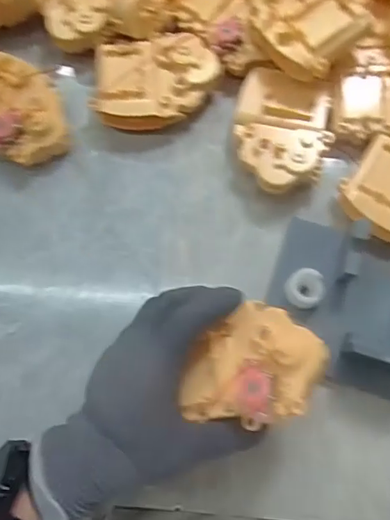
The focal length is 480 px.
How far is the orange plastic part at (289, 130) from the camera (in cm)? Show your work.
Opposite edges: (274, 69), (274, 193)
Actual size ≈ 9.7 cm
Apparent size = 193 - 69 = 124 px
Distance = focal length * actual size / apparent size = 480 * 9.7 / 124 = 37.5 cm
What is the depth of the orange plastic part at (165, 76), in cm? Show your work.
Opposite edges: (95, 74), (221, 74)
Actual size ≈ 10.2 cm
Apparent size = 221 - 95 = 126 px
Distance = focal length * actual size / apparent size = 480 * 10.2 / 126 = 38.9 cm
